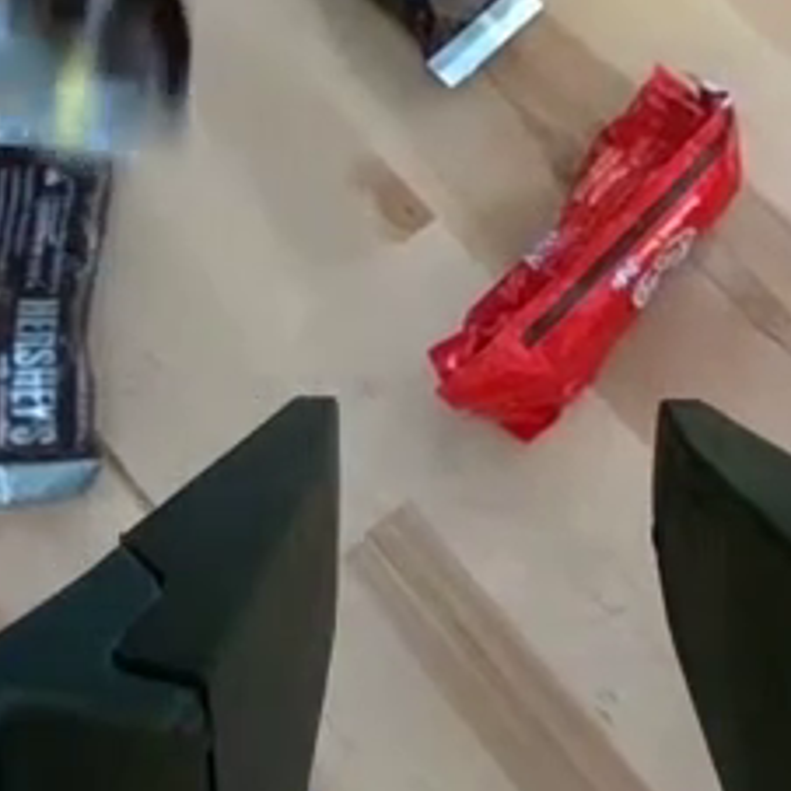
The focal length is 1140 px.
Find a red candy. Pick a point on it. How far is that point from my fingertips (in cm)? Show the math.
Where the fingertips would meet: at (525, 464), depth ≈ 10.9 cm
Red candy: at (593, 295), depth ≈ 22.2 cm
Forward = object depth - fingertip depth = 22.2 - 10.9 = 11.3 cm
Right of the fingertips ≈ 2.4 cm
Down from the fingertips ≈ -1.4 cm
Total distance = sqrt(forward^2 + right^2 + down^2) = sqrt(11.3^2 + 2.4^2 + (-1.4)^2) = 11.6 cm
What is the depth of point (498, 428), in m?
0.237
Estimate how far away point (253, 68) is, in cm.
26.7
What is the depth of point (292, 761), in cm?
8.1
